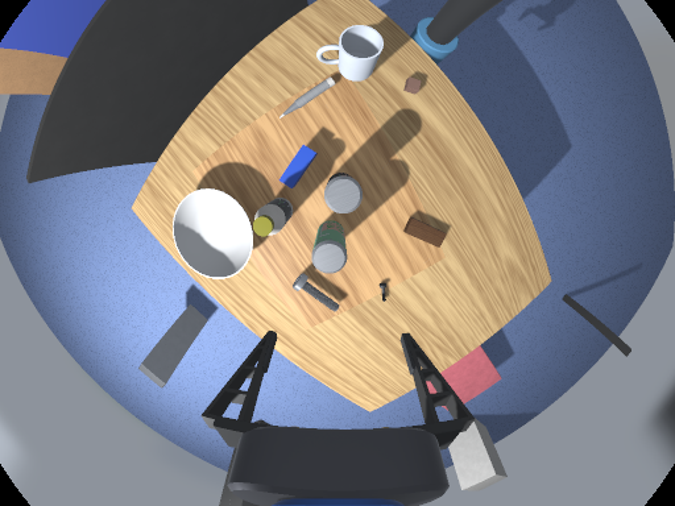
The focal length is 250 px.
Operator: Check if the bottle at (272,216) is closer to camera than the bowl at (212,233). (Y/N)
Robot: Y
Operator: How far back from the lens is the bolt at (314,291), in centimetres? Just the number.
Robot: 50.5
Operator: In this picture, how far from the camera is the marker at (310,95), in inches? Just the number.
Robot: 14.8
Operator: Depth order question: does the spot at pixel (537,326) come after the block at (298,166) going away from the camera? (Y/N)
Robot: Y
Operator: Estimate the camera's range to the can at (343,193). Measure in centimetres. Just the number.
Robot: 32.8
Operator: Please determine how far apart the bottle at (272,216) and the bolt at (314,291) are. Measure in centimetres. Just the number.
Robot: 20.2
